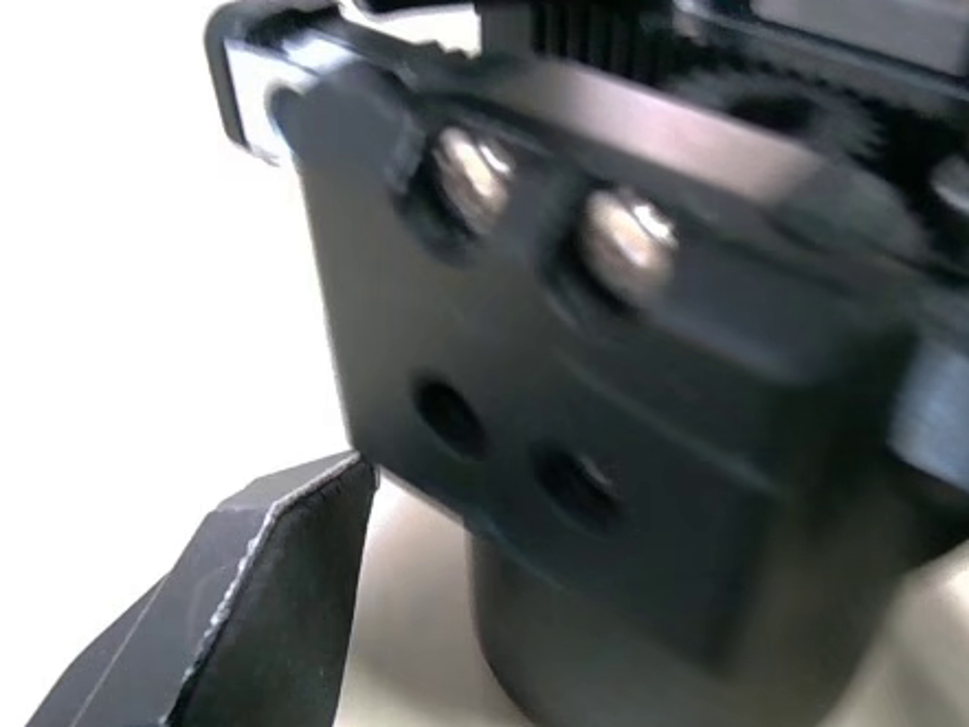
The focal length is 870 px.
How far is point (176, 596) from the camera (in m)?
0.065
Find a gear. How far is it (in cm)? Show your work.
Pixel: (820, 117)
Edges: (700, 70), (884, 143)
Span in the image = √((884 − 700)² + (143 − 70)²) = 198 px
Actual span ≈ 1.4 cm
Distance = focal length × actual span ÷ span in the image = 870 × 1.4 ÷ 198 = 6.2 cm
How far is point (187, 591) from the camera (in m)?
0.065
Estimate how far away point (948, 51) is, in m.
0.065
